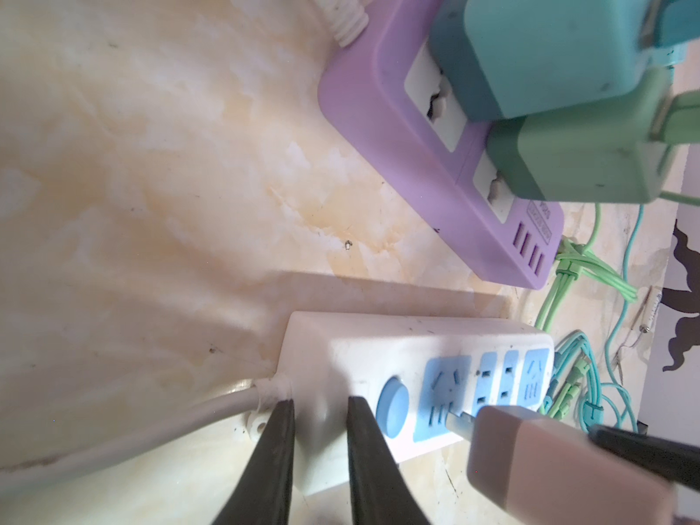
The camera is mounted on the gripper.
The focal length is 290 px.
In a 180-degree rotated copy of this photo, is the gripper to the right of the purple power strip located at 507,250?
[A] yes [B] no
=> A
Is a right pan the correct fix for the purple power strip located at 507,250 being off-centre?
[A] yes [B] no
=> A
